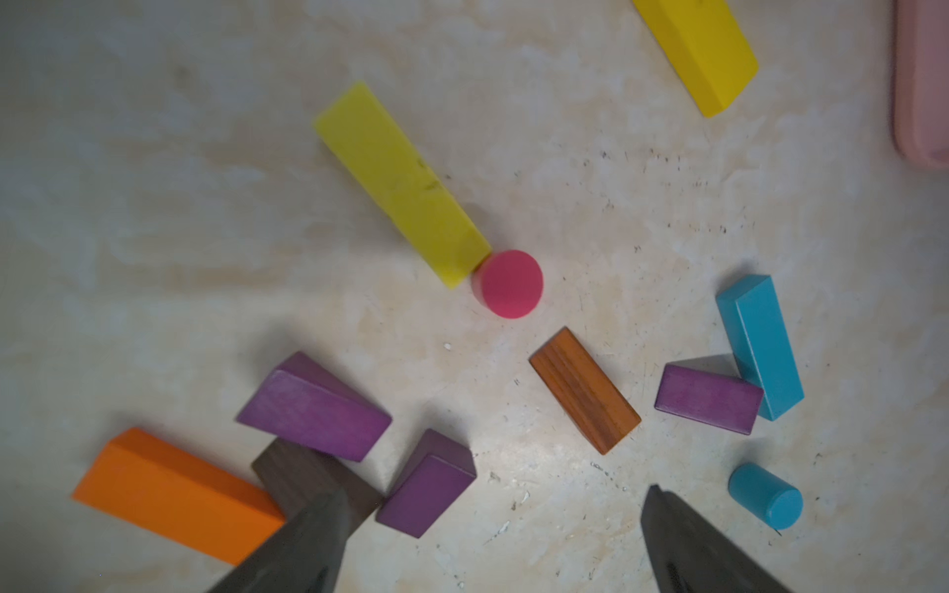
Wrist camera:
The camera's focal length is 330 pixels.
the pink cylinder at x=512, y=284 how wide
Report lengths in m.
0.031
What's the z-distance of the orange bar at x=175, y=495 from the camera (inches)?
6.0
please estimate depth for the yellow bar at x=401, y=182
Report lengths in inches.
5.7
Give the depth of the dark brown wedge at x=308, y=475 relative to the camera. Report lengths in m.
0.166
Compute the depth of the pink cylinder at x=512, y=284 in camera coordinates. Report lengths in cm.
15.1
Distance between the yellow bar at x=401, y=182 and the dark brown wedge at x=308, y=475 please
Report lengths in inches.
5.5
